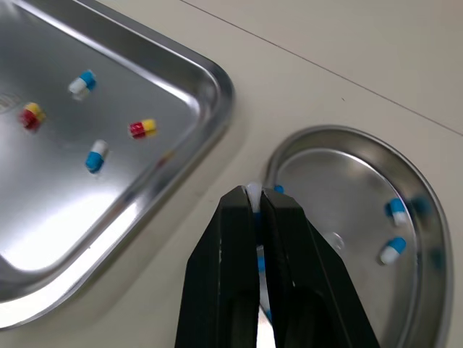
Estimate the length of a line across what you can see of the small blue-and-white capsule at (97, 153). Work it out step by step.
Actual size ≈ 2.4 cm
Edges: (89, 170), (104, 141)
Size in pixels = √((104 − 89)² + (170 − 141)²) = 33 px
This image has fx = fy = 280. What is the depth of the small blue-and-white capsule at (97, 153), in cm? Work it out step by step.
Depth = focal length × actual size / size in pixels = 280 × 2.4 / 33 = 20.4 cm
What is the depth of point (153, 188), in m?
0.167
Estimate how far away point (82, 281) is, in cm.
13.6
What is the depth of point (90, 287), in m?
0.154
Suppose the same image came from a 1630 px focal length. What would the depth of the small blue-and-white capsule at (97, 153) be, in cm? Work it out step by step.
Depth = focal length × actual size / size in pixels = 1630 × 2.4 / 33 = 118.5 cm
